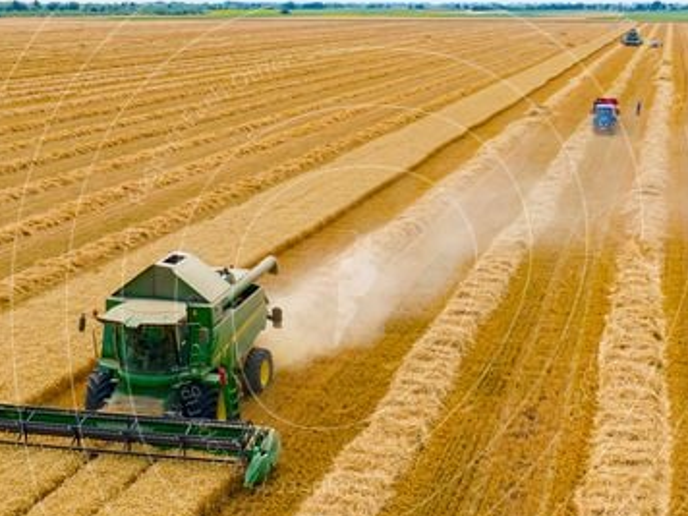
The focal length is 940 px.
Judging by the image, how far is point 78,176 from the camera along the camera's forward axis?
36859 millimetres

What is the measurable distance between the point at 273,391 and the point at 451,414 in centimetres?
342

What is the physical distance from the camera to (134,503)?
44.5 ft

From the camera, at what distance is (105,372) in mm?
15854

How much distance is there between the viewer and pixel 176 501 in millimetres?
13599

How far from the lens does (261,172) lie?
38.0 meters

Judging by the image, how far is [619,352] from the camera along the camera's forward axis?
1982 centimetres

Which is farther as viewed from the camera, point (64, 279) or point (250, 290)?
point (64, 279)

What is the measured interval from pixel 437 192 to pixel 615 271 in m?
10.8

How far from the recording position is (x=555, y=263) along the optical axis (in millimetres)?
26488

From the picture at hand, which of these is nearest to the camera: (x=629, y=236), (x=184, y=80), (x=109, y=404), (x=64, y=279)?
(x=109, y=404)

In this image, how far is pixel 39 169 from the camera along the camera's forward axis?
3811cm

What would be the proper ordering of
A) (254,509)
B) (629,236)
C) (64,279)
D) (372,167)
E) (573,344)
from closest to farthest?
1. (254,509)
2. (573,344)
3. (64,279)
4. (629,236)
5. (372,167)

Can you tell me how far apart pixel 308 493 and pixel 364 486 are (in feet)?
2.85

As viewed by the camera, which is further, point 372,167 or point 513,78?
point 513,78

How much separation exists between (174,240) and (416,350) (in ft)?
36.6

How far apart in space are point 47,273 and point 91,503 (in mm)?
12516

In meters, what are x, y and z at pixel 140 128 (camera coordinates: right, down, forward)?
(-10.23, -6.43, 48.18)

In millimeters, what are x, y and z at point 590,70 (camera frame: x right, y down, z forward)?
(20863, -15736, 81200)

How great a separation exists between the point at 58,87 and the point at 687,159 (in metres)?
39.5

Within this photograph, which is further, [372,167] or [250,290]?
[372,167]

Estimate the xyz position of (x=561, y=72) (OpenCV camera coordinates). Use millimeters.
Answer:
(18223, -15413, 80381)

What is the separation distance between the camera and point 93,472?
14.5 metres
